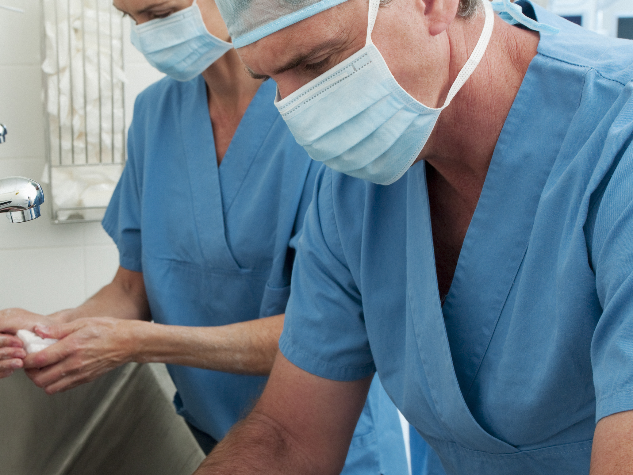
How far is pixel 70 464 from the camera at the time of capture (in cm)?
172

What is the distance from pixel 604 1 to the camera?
256 inches

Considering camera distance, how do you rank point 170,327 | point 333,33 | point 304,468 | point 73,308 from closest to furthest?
point 333,33 < point 304,468 < point 170,327 < point 73,308

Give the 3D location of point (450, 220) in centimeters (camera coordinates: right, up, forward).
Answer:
(13, 2, 104)

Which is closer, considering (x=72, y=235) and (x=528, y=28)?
(x=528, y=28)

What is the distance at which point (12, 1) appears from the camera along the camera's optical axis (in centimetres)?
231

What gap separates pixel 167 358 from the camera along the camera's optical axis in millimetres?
1399

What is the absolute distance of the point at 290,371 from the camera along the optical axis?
115cm

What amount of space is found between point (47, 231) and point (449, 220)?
1.60m

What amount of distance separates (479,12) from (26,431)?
1184mm

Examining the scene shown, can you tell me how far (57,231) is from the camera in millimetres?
2424

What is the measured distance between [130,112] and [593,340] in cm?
175

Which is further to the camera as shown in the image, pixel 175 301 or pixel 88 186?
pixel 88 186

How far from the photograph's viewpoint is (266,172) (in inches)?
57.9

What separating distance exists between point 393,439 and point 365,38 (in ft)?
2.69

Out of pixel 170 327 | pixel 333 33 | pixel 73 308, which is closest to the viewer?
pixel 333 33

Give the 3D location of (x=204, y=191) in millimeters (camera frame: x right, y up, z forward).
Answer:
(-178, 73, 1563)

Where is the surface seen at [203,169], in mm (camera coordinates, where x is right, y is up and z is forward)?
(-181, 108, 1572)

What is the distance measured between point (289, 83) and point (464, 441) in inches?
15.0

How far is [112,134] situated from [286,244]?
1010 mm

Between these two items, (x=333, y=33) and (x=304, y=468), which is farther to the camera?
(x=304, y=468)

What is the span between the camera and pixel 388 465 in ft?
4.94

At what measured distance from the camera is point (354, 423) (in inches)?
45.5
